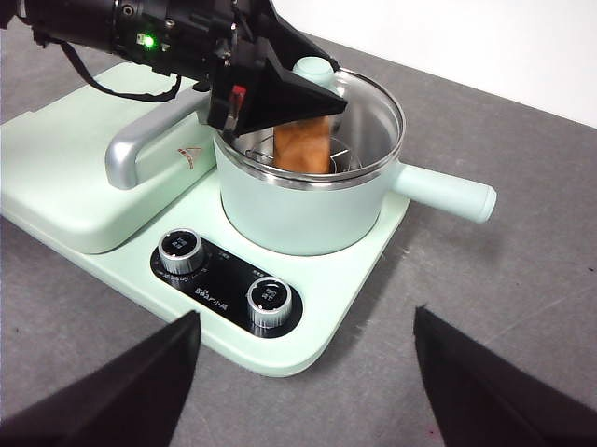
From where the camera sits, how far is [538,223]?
479 millimetres

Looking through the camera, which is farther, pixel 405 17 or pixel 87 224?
pixel 405 17

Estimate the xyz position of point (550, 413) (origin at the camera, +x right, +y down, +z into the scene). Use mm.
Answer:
(41, 32, 71)

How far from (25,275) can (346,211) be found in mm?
298

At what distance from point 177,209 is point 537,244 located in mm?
377

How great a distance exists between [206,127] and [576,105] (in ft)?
1.762

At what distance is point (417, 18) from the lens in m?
0.646

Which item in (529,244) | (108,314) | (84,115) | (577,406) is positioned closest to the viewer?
(577,406)

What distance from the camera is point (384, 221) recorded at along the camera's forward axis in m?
0.391

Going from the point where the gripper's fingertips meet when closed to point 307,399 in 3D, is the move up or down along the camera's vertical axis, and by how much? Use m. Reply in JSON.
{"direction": "down", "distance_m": 0.111}

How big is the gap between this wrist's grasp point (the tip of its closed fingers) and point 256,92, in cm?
20.6

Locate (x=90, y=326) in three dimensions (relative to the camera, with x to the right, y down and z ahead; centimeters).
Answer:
(-18.3, 8.9, 35.8)

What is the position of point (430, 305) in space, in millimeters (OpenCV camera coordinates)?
(118, 79, 398)

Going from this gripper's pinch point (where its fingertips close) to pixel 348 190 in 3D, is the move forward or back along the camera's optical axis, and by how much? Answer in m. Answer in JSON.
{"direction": "forward", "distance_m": 0.182}

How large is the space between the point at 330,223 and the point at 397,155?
75 mm

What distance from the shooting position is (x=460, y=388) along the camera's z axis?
91mm

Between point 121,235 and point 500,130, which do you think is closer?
point 121,235

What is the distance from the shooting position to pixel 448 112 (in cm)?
61.4

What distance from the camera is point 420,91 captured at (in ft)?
2.120

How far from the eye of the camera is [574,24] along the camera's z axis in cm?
55.4

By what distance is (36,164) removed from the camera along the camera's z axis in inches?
14.13

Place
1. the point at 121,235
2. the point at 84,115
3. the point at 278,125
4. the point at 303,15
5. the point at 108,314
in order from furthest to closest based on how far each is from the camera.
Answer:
the point at 303,15 → the point at 84,115 → the point at 108,314 → the point at 121,235 → the point at 278,125

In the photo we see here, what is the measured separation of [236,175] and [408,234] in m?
0.219

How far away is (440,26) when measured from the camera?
25.07 inches

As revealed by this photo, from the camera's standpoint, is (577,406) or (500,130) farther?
(500,130)

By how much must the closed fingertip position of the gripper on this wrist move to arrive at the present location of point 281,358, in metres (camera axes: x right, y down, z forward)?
(-0.018, 0.066, 0.173)

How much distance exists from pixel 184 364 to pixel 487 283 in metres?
0.378
